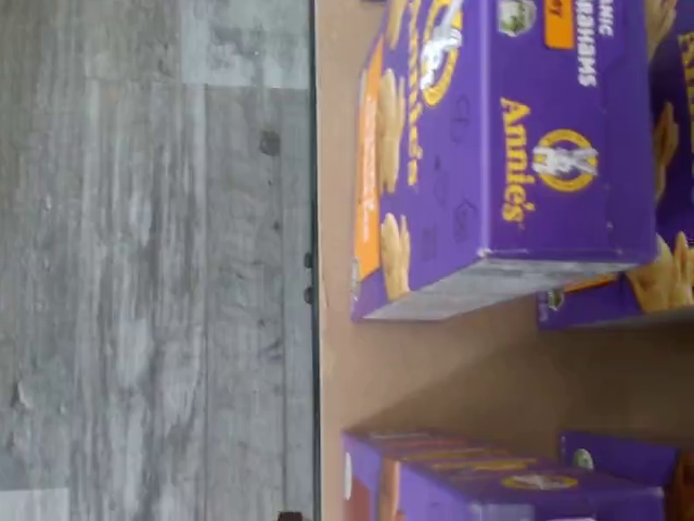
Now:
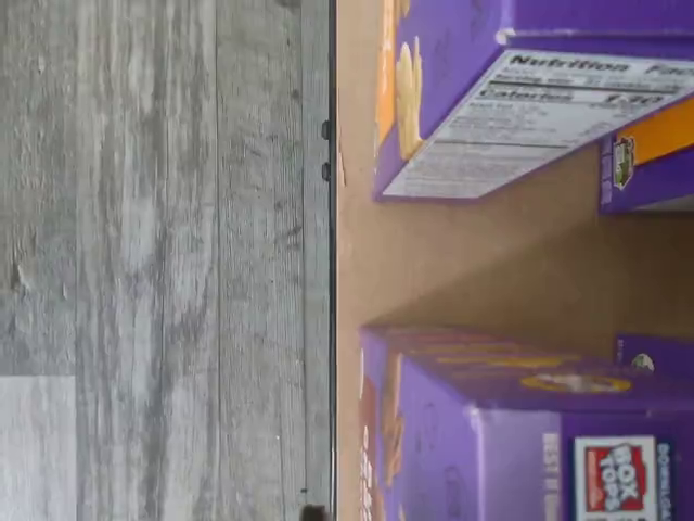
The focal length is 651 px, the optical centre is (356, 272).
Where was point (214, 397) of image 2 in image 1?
[200, 504]
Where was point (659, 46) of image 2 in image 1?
[580, 256]
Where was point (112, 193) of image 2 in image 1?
[110, 316]
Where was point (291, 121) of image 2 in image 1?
[272, 249]
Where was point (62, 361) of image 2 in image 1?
[57, 475]
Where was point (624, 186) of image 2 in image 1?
[557, 308]
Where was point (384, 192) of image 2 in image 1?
[365, 316]
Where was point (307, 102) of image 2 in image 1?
[287, 233]
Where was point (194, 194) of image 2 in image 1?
[185, 315]
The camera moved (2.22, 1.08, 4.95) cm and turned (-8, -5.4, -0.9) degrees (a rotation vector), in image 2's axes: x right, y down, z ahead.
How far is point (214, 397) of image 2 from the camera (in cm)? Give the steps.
Match in image 1: (200, 504)
Lens distortion: small
Without the rotation = (200, 504) rotated by (8, 5.4, 0.9) degrees = (266, 401)
Disparity in x = 266 - 214 = 52 px
Pixels from centre = 266 - 356 = -90 px
Depth = (focal length × move right - pixels from centre × move ahead) / disparity = (651 × 2.22 - (-90) × 4.95) / 52 = (1445.22 - (-445.5)) / 52 = 1890.72 / 52 = 36.4 cm
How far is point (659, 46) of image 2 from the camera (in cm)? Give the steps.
Match in image 1: (580, 256)
Lens distortion: small
Without the rotation = (580, 256) rotated by (8, 5.4, 0.9) degrees = (656, 166)
Disparity in y = 166 - 46 = 120 px
Pixels from centre = 166 - 272 = -106 px
Depth = (focal length × move down - pixels from centre × move ahead) / disparity = (651 × 1.08 - (-106) × 4.95) / 120 = (703.08 - (-524.7)) / 120 = 1227.78 / 120 = 10.2 cm
